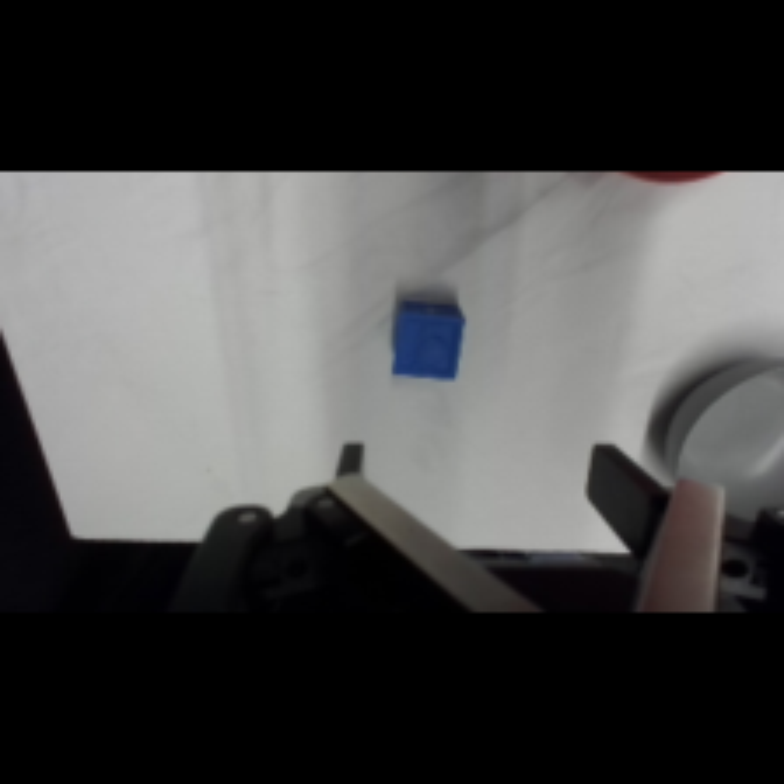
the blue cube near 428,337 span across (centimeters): 5.4
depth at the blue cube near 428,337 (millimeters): 361
